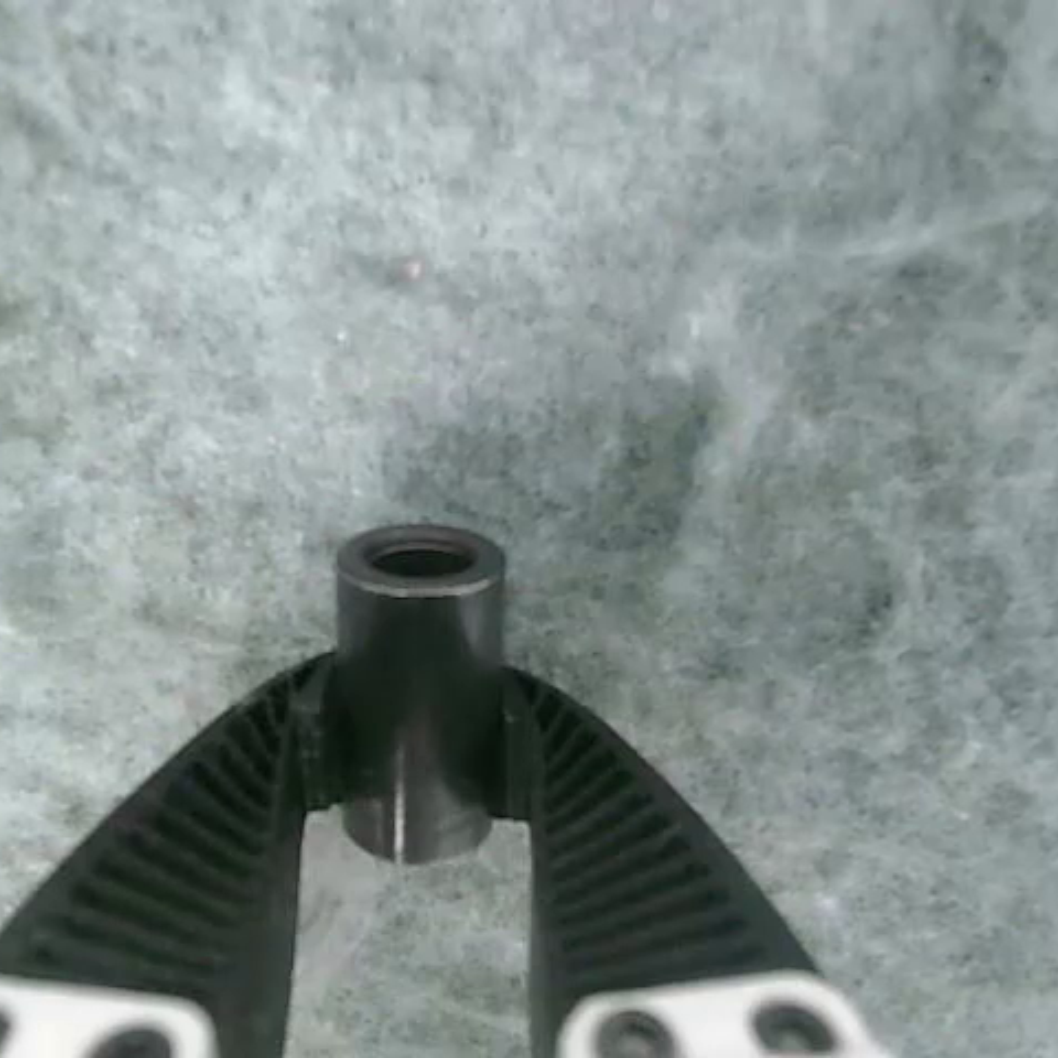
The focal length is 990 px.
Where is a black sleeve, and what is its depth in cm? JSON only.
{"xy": [419, 620], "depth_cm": 10.6}
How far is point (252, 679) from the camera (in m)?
0.133
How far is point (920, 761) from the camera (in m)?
0.138
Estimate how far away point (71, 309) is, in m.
0.124
